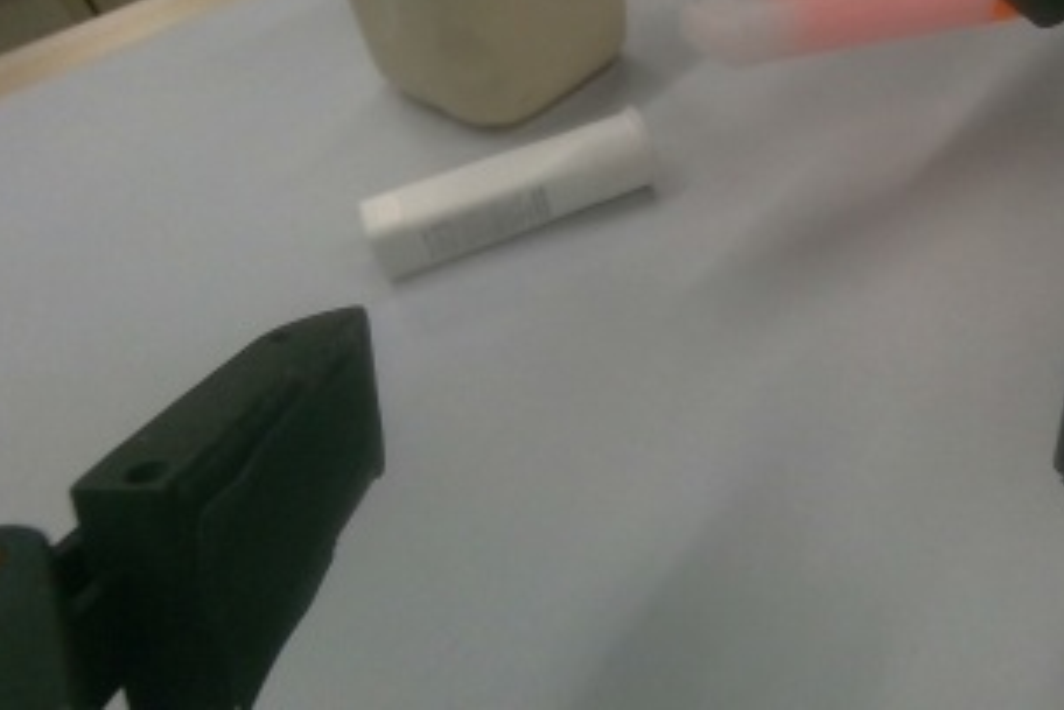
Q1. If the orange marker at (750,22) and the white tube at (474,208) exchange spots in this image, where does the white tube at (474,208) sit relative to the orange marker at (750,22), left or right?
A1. right

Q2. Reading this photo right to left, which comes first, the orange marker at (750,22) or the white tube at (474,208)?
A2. the orange marker

